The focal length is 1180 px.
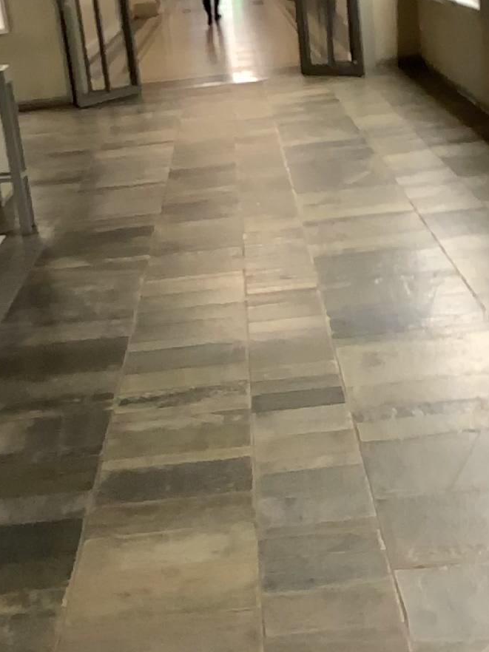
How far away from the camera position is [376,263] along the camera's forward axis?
4.98 m

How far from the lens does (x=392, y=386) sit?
3.75 metres

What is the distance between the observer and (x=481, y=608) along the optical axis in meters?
2.55

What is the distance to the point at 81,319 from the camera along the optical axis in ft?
15.6

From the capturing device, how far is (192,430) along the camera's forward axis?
11.9 feet

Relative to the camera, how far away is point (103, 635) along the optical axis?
2615 millimetres

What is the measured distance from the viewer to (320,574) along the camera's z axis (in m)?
2.75

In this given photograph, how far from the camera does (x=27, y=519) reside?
3189mm

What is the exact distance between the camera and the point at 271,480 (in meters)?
3.24
